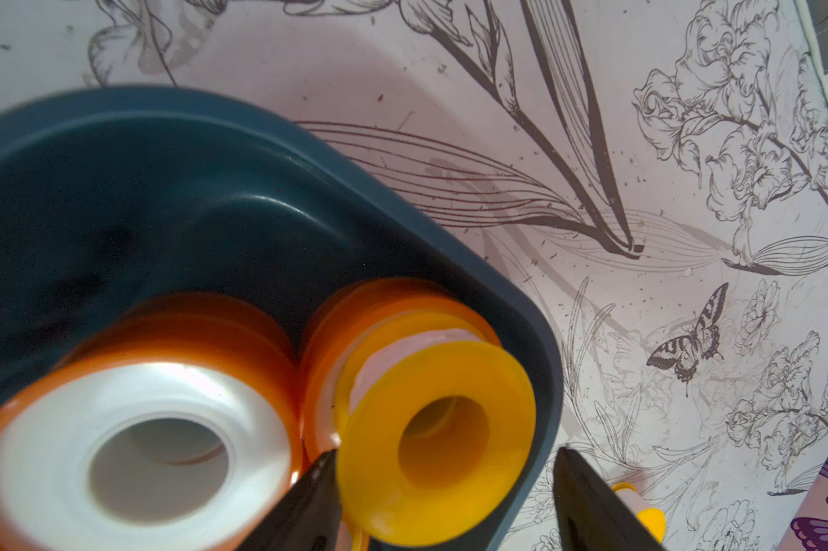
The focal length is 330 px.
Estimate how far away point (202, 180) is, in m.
0.107
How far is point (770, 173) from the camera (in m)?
0.245
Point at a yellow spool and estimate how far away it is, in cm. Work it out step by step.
Location: (413, 482)
Edge pixels: (364, 528), (511, 356)
Span in pixels = sqrt((511 - 364)^2 + (528 - 356)^2) = 226 px
True span ≈ 5.8 cm
Depth = focal length * true span / span in pixels = 330 * 5.8 / 226 = 8.5 cm
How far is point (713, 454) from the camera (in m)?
0.303
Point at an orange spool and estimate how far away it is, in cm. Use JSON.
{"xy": [170, 398], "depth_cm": 8.5}
